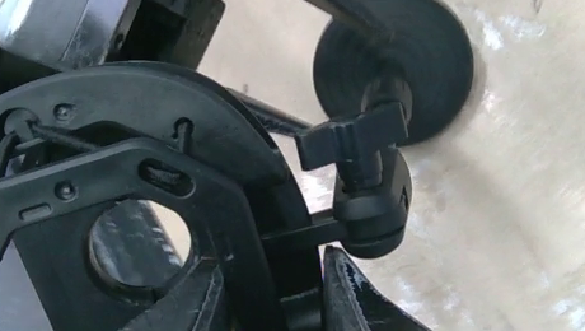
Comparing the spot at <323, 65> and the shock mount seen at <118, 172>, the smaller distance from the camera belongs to the shock mount seen at <118, 172>.
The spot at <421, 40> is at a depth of 38 cm.
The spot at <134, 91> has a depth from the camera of 12 cm.
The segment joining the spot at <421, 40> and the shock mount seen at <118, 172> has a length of 31 cm.
